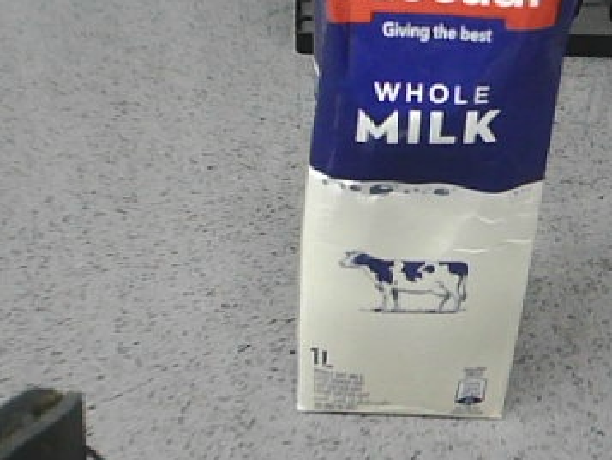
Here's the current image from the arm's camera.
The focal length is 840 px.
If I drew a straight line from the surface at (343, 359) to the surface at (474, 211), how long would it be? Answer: roughly 3.0 in
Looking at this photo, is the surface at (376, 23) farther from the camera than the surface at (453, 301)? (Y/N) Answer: N
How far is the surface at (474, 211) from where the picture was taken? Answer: roughly 9.1 in
